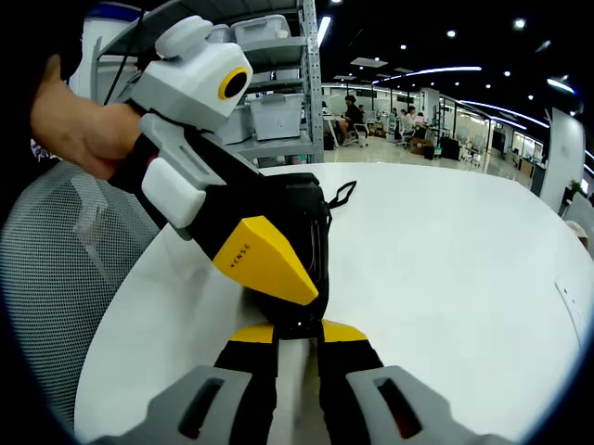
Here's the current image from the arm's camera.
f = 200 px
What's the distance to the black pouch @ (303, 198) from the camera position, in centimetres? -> 10.7 centimetres
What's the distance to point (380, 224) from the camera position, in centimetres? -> 22.2 centimetres
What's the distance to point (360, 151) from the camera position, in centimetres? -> 378.0 centimetres
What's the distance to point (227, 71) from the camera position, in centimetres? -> 8.4 centimetres
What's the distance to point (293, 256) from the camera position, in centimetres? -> 8.5 centimetres
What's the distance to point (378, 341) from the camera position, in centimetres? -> 10.9 centimetres
